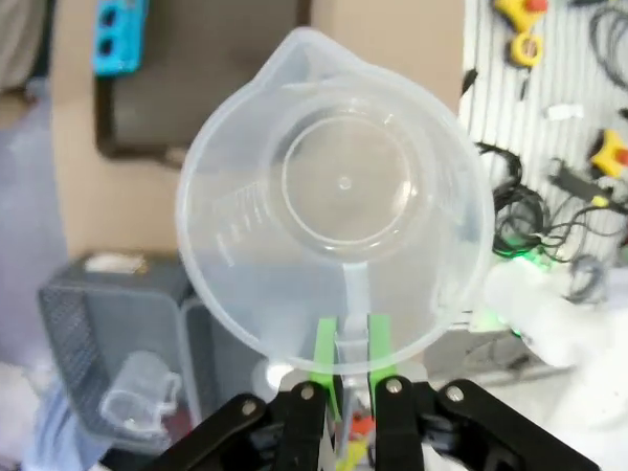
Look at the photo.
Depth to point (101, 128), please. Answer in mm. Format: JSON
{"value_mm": 448}
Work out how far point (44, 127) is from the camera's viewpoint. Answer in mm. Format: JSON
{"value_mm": 1299}
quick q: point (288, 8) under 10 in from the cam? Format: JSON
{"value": false}
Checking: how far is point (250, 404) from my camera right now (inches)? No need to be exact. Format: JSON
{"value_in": 4}
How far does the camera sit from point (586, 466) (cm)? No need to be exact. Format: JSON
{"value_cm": 6}
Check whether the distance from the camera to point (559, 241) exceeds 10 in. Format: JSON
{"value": true}
